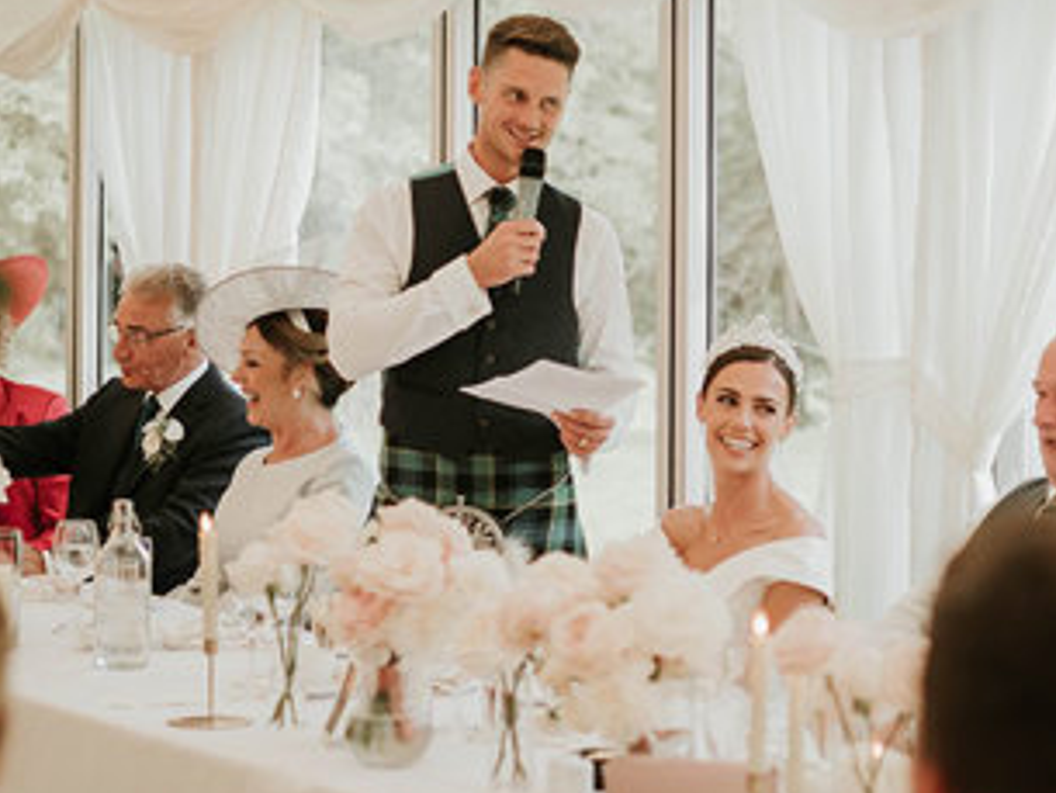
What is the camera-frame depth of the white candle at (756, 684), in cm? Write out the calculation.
Edges: (758, 611), (757, 778)
True size across the view ~ 18.3 cm
Size in the image = sqrt((758 - 757)**2 + (778 - 611)**2) = 167 px
Focal length ~ 2470 px
Depth = focal length * true size / size in the image = 2470 * 18.3 / 167 = 270.7 cm
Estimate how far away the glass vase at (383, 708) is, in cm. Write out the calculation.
Edges: (390, 660), (390, 769)
True size across the view ~ 14.2 cm
Size in the image = 769 - 660 = 109 px
Depth = focal length * true size / size in the image = 2470 * 14.2 / 109 = 321.8 cm
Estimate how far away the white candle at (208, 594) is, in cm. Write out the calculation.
Edges: (208, 513), (208, 656)
True size across the view ~ 21.0 cm
Size in the image = 656 - 513 = 143 px
Depth = focal length * true size / size in the image = 2470 * 21.0 / 143 = 362.7 cm
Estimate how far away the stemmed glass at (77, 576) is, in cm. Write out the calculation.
Edges: (88, 519), (79, 647)
True size across the view ~ 23.7 cm
Size in the image = sqrt((88 - 79)**2 + (647 - 519)**2) = 128 px
Depth = focal length * true size / size in the image = 2470 * 23.7 / 128 = 457.3 cm
